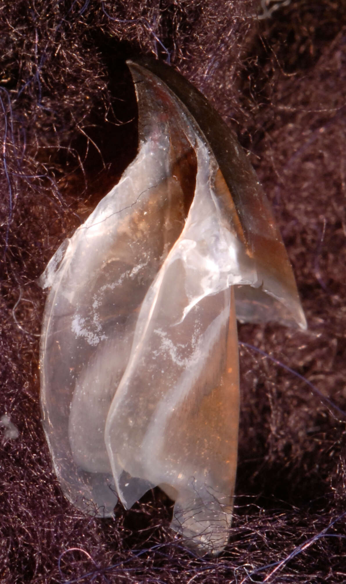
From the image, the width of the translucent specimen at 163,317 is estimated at 7 millimeters.
